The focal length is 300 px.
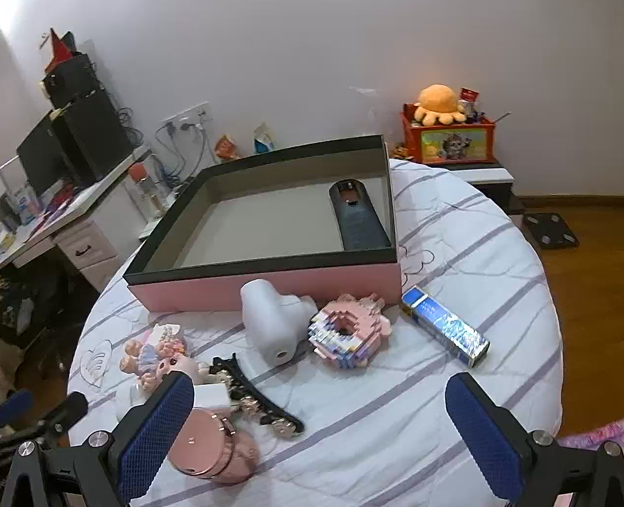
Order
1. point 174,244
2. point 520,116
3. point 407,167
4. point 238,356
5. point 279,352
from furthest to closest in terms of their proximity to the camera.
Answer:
point 520,116, point 407,167, point 174,244, point 238,356, point 279,352

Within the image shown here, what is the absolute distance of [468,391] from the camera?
83mm

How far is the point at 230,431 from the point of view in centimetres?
15.6

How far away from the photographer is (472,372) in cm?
17.6

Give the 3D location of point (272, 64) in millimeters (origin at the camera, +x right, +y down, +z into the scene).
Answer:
(-157, -751, 1017)

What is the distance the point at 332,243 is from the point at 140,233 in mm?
1138

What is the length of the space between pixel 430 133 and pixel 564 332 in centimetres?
87.5

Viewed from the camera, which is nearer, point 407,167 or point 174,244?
point 174,244

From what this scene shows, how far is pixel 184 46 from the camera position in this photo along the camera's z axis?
948mm

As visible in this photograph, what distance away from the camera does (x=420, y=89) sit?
1.02 m

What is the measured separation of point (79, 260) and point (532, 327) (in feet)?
4.67

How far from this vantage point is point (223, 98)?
3.663 feet

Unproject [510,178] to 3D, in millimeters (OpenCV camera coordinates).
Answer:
(687, -284, 871)

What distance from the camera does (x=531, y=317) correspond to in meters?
0.19

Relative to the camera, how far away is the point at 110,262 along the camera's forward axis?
102.5 cm

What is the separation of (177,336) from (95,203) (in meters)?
1.02

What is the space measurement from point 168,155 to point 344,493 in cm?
148.9

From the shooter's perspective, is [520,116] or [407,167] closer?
[407,167]

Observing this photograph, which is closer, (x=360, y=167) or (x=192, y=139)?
(x=360, y=167)

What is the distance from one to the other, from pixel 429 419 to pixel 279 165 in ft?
1.23

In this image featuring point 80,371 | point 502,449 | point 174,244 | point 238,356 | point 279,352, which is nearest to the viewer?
point 502,449

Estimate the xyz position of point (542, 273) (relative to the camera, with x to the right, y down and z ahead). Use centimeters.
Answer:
(21.7, 1.2, 22.5)

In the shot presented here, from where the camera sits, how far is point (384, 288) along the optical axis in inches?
9.12
